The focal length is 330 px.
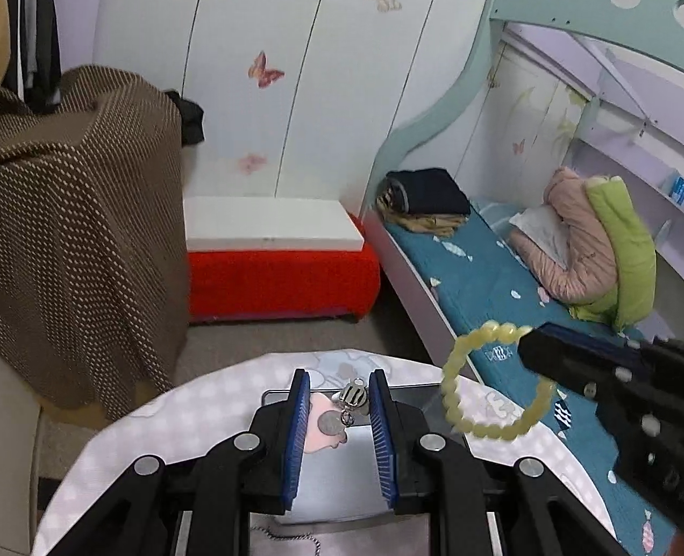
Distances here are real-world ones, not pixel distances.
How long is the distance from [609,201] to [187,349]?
1.695m

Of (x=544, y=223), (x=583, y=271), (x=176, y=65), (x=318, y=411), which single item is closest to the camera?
(x=318, y=411)

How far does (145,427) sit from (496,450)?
332 millimetres

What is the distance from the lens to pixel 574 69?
1.096 meters

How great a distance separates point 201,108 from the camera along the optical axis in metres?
0.875

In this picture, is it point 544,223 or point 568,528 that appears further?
point 544,223

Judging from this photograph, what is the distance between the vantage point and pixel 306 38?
90.8 centimetres

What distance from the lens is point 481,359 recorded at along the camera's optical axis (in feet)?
2.558

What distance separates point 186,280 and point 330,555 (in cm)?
88.6

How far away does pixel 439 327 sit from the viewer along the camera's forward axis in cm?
92.7

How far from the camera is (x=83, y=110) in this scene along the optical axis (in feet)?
1.791

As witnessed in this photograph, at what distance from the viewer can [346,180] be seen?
132.8 centimetres

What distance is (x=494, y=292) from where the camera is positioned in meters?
1.023

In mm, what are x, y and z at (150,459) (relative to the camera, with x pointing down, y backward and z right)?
(45, -64, -49)

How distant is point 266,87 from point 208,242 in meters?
0.573

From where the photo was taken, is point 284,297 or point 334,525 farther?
point 284,297

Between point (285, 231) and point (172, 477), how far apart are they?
1054 mm

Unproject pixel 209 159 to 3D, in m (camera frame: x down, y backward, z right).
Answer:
(-0.441, -1.098, -0.486)

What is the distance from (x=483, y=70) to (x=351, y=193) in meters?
0.805

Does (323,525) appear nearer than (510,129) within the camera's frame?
Yes

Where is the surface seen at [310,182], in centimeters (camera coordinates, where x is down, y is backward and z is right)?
(-38.4, -128.8, -12.5)

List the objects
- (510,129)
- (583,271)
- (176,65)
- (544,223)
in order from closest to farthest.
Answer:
(176,65) < (583,271) < (544,223) < (510,129)

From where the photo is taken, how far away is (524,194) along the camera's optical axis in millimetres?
1601
